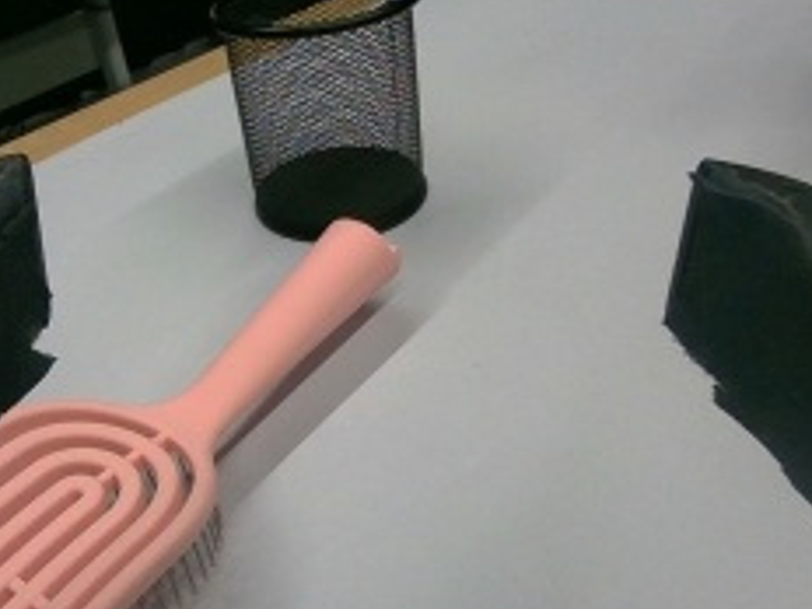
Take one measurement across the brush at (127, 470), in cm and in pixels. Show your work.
Actual size ≈ 6.0 cm
Endpoints: (75, 403), (203, 569)
Size in pixels = sqrt((203 - 75)^2 + (569 - 403)^2) = 210 px
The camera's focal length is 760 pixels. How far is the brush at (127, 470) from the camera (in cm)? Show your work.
Depth = focal length * actual size / size in pixels = 760 * 6.0 / 210 = 21.7 cm
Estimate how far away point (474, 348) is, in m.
0.268
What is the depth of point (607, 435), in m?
0.228
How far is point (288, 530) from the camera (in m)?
0.215
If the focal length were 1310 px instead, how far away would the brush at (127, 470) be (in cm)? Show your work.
Depth = focal length * actual size / size in pixels = 1310 * 6.0 / 210 = 37.4 cm
